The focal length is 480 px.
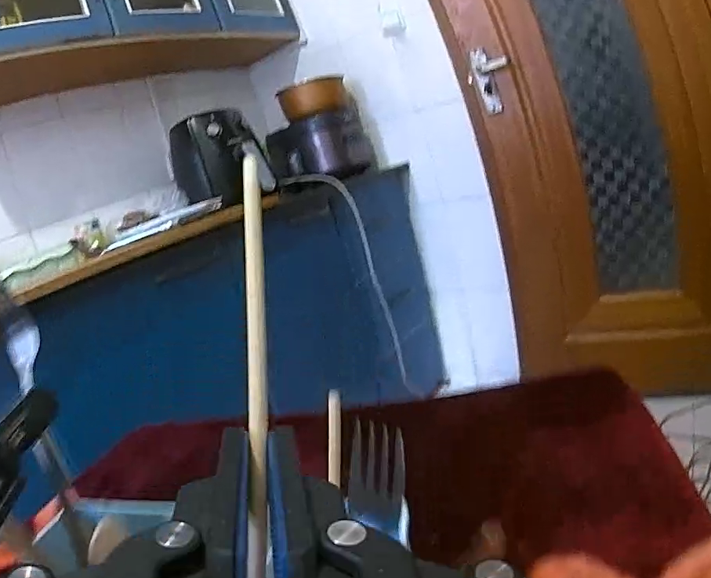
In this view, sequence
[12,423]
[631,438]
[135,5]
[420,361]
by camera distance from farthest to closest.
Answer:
[420,361], [135,5], [631,438], [12,423]

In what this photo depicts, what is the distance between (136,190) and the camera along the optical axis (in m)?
1.309

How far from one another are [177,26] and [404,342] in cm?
113.9

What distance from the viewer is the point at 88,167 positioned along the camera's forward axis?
1.191 meters

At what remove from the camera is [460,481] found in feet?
1.092

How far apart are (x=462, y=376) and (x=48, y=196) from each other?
4.769 ft

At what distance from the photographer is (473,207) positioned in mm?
1444

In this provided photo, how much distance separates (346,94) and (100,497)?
1.336 meters

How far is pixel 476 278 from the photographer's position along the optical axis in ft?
4.992

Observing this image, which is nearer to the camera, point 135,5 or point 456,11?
point 135,5

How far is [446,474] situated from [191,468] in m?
0.246

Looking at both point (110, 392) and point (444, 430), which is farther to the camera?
point (110, 392)

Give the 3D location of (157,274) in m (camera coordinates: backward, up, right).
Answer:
(-0.826, 0.028, -0.358)

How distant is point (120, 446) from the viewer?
0.490 m

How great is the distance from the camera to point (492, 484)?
320 mm

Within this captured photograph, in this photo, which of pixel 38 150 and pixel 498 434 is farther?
pixel 38 150

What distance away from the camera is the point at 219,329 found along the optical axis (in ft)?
3.069

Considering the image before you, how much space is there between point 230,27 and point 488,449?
135.9 cm

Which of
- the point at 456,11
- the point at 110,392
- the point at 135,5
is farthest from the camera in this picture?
the point at 456,11

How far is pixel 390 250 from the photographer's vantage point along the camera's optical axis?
144.8 cm

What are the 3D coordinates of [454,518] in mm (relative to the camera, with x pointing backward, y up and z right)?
(-295, -151, 73)

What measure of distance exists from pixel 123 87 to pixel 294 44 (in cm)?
62.1

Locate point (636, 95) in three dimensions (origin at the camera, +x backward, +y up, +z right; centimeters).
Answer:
(-101.6, 49.3, 75.1)
